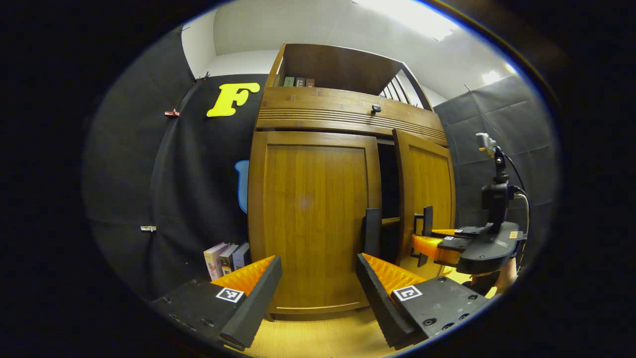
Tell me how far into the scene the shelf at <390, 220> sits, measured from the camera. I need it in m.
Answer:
0.321 m
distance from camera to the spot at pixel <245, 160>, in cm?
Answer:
71.9 cm
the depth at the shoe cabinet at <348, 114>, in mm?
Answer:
351 mm
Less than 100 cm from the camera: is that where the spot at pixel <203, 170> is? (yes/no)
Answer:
yes
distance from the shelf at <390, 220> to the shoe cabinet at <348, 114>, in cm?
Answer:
30.0 cm
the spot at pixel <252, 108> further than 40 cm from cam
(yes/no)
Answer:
yes
